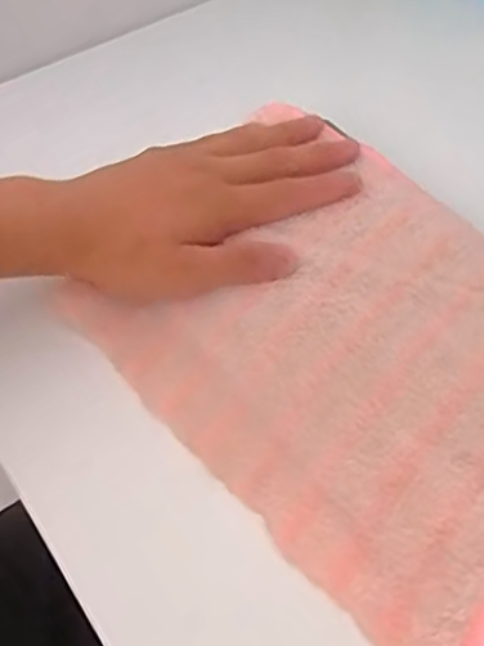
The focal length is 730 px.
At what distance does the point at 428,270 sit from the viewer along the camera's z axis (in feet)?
1.257

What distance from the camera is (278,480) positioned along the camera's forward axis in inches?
13.67

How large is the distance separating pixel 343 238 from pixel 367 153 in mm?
65

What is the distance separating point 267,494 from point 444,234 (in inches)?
6.66

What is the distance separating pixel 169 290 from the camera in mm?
382

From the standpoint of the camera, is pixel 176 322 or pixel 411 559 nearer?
pixel 411 559

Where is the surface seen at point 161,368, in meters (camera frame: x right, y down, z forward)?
(-0.041, 0.023, 0.378)

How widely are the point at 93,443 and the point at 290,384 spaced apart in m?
0.105

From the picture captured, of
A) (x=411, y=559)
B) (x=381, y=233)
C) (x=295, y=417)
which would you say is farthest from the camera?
(x=381, y=233)

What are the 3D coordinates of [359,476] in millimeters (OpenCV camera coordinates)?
(53, 69, 335)

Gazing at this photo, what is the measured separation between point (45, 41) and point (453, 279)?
0.346 m

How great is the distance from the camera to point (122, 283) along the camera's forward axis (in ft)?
1.256

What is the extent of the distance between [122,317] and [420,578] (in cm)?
19.0

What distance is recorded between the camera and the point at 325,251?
39.2 centimetres

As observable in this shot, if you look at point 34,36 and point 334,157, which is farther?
point 34,36

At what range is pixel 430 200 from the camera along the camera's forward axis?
414 millimetres

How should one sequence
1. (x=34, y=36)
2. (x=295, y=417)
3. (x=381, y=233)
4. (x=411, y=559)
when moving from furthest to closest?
(x=34, y=36)
(x=381, y=233)
(x=295, y=417)
(x=411, y=559)

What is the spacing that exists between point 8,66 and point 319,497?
379 mm

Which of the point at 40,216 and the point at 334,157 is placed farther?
the point at 334,157

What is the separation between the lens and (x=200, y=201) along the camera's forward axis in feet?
1.270

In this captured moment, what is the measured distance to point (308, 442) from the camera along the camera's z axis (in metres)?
0.348

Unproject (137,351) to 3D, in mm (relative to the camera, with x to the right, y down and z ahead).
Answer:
(-54, 15, 382)

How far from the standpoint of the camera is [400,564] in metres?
0.320
